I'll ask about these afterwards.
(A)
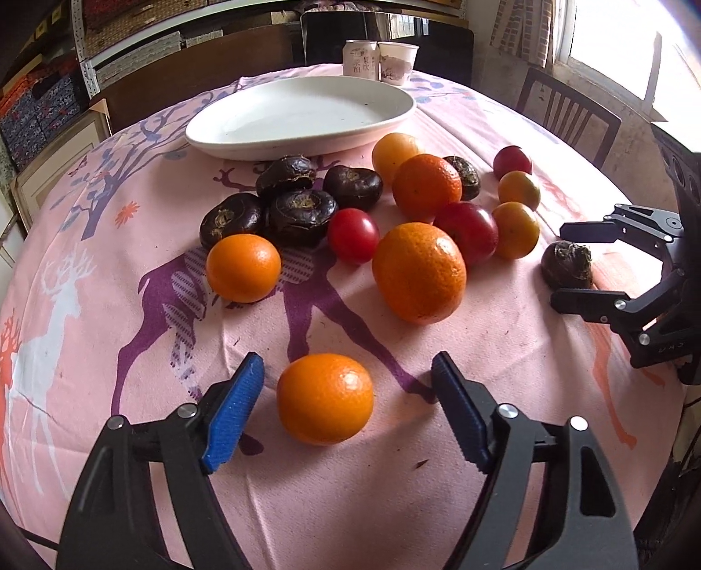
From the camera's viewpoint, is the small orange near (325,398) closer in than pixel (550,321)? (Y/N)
Y.
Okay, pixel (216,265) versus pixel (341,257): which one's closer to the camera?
pixel (216,265)
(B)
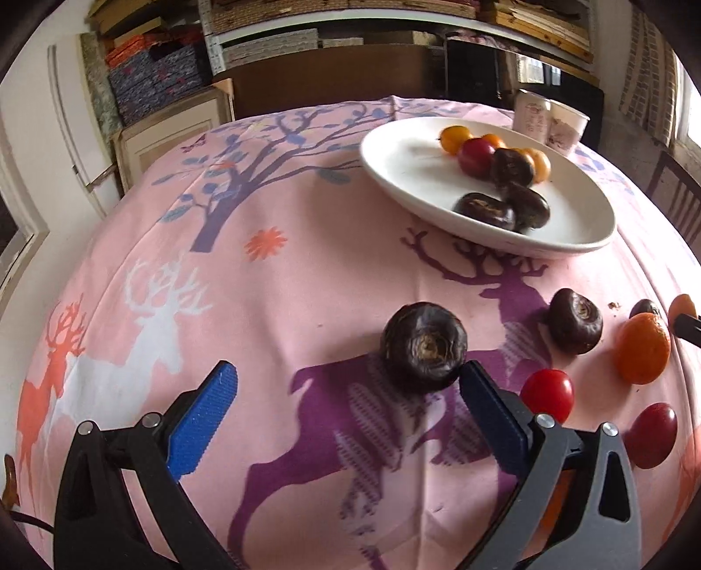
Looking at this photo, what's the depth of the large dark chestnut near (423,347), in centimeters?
11.0
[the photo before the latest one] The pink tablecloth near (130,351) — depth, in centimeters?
11.8
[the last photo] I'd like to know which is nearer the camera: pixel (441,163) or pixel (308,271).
pixel (308,271)
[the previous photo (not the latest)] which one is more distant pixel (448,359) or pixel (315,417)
pixel (448,359)
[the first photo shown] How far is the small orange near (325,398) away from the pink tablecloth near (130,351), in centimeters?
12.8
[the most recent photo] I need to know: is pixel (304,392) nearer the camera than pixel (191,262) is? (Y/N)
Y.
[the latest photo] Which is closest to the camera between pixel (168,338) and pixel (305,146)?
pixel (168,338)
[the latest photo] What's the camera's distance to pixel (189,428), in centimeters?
6.6
